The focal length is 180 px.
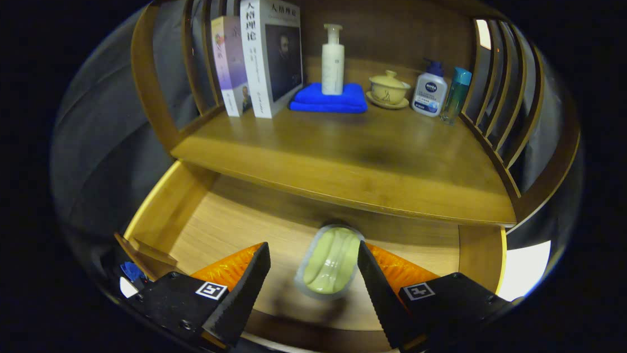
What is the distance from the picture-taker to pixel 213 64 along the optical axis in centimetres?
24.6

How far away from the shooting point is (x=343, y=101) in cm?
30.0

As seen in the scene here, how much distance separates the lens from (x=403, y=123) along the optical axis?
281 mm

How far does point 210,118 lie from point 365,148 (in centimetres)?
29.9

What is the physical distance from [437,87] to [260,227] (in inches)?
16.81

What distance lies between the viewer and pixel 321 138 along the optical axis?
0.251 meters

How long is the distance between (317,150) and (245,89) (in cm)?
20.4

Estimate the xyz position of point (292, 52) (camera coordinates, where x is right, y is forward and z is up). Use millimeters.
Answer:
(-43, 273, 272)

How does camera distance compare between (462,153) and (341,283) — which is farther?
(462,153)

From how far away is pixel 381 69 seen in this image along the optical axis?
1.074 ft

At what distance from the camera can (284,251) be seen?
9.88 inches

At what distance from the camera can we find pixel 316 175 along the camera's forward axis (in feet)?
0.662

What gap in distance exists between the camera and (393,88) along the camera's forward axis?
272mm

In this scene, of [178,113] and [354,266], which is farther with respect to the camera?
[178,113]

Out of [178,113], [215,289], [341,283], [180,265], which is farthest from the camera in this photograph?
[178,113]

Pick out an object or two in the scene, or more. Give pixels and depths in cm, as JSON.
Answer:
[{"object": "saucer", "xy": [388, 106], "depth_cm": 30.3}, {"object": "white pump bottle", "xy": [333, 60], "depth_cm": 27.6}, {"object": "wooden drawer", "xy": [180, 217], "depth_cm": 26.2}, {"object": "white lotion bottle", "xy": [429, 95], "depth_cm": 26.4}, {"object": "countertop", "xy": [359, 161], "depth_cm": 21.5}, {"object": "folded blue cloth", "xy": [328, 99], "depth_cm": 30.3}]

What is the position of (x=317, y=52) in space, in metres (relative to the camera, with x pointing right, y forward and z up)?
(0.008, 0.332, 0.330)

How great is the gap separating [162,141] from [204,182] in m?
0.129
